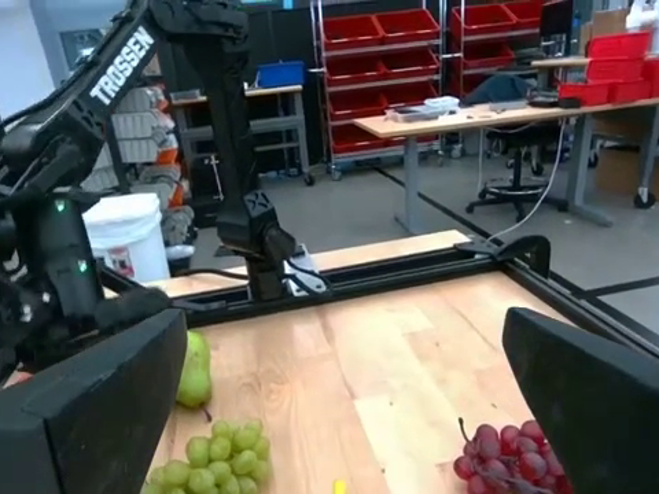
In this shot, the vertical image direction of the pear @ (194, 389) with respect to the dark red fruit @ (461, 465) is up.
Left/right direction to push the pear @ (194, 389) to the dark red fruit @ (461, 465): right.
